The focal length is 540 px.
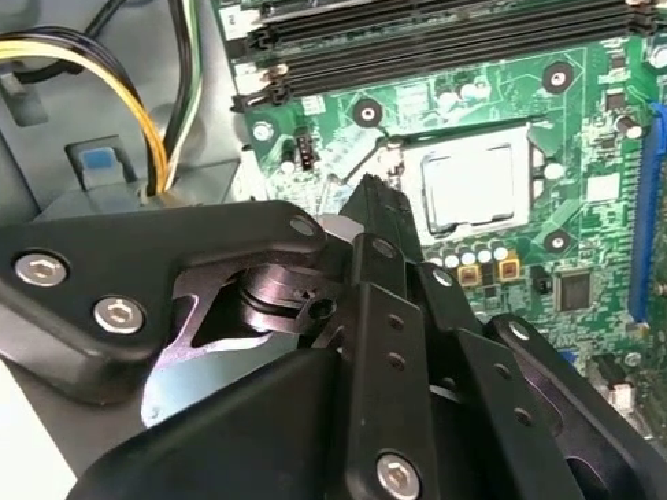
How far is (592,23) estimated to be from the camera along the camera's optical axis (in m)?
0.196

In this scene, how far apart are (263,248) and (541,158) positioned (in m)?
0.161

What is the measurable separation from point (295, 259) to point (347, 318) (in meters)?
0.020

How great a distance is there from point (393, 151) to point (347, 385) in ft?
0.520

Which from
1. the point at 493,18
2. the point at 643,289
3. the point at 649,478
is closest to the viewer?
the point at 649,478

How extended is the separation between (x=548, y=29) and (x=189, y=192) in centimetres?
15.0

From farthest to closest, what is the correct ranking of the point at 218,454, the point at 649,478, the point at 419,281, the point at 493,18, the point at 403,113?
the point at 403,113 > the point at 493,18 > the point at 419,281 > the point at 649,478 > the point at 218,454

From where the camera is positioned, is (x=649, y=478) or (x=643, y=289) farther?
(x=643, y=289)

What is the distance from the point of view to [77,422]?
0.068 meters

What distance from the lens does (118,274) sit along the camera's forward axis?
78mm

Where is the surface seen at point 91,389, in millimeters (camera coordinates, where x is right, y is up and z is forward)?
(-31, -18, 69)

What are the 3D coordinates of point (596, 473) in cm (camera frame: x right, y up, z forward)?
(4.8, -4.0, 9.7)

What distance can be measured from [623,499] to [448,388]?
0.111 feet

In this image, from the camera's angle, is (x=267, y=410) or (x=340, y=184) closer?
(x=267, y=410)

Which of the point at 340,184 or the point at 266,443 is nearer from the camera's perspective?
the point at 266,443

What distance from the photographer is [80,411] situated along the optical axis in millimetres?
70

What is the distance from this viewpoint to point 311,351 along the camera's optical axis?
0.088 metres

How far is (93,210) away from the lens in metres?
0.223

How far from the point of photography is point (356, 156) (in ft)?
0.748

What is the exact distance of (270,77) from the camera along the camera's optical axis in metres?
0.197

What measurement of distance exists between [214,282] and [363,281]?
28mm

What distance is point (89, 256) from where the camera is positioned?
79 millimetres

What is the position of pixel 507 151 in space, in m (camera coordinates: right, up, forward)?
(0.071, 0.040, 0.221)
